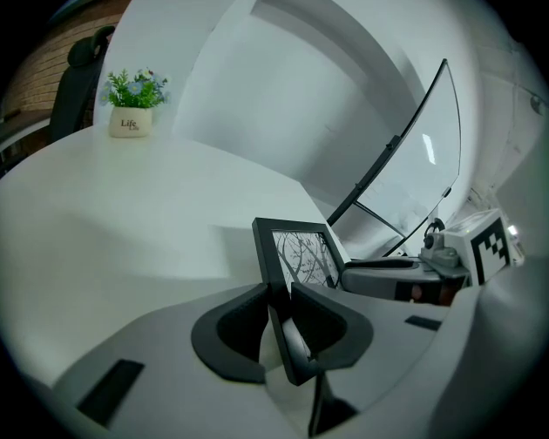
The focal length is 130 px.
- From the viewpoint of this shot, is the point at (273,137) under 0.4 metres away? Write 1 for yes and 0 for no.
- 0
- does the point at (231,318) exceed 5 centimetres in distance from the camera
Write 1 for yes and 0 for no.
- 1
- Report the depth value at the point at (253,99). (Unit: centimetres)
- 44.6 centimetres
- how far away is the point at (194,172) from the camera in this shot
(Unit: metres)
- 0.239 metres
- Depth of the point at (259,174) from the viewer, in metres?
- 0.392 metres
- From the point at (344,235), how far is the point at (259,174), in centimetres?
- 115.7 centimetres
